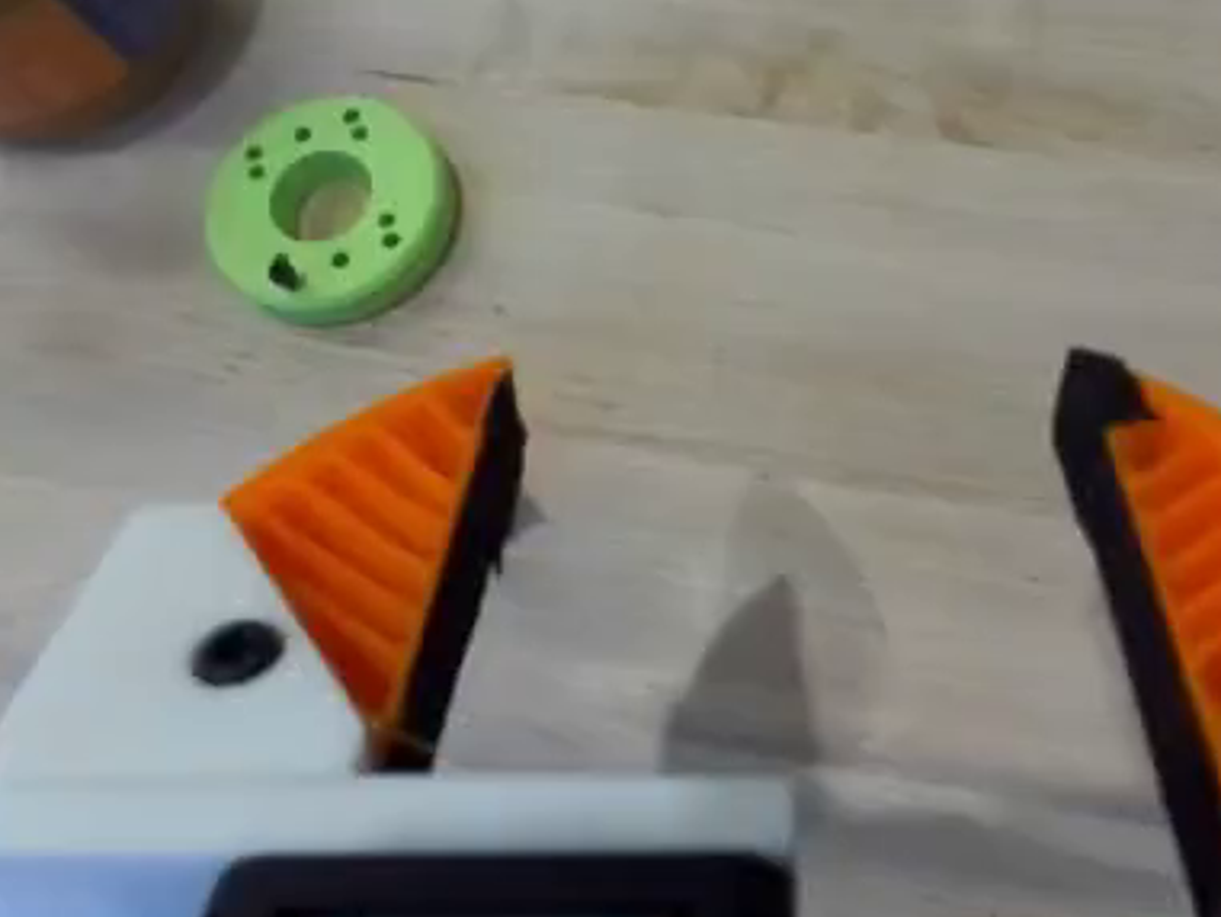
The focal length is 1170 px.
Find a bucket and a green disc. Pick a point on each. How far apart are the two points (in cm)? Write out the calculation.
Bucket: at (40, 46), depth ≈ 41.0 cm
Green disc: at (331, 193), depth ≈ 44.7 cm
Difference across the image ≈ 10.1 cm
Depth difference = 44.7 - 41.0 = 3.7 cm
Distance = sqrt(difference across the image^2 + depth difference^2) = sqrt(10.1^2 + 3.7^2) = 10.8 cm
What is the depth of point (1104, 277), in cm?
41.4
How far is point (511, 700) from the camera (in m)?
0.374
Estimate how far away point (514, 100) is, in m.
0.460
